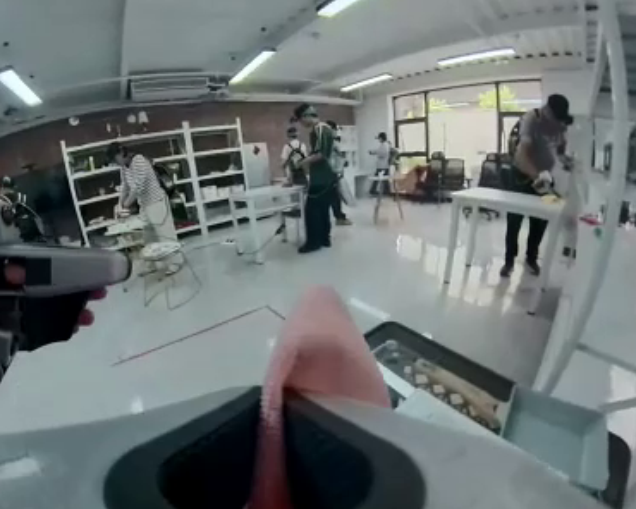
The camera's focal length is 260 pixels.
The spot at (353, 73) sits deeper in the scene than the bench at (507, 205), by 8.4 ft.
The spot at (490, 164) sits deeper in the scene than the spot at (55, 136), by 5.2 ft.
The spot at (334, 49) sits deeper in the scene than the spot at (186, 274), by 2.8 ft.
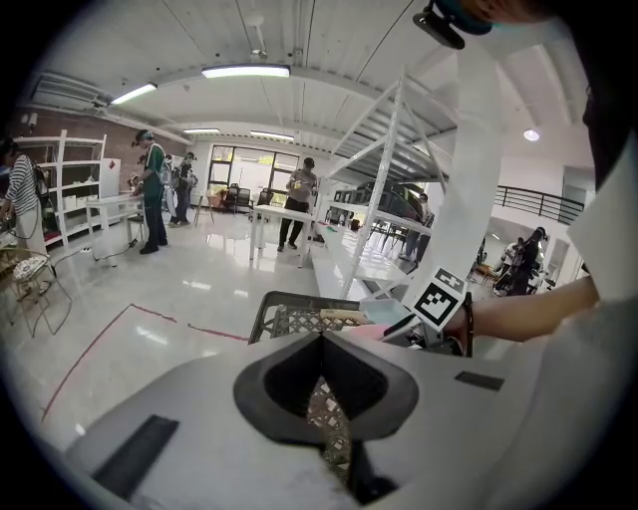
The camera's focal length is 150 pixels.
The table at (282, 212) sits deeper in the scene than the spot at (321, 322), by 4.9 ft.
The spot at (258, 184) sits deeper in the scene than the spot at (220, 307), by 11.0 ft.
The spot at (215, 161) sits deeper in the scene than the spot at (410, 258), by 2.3 ft.
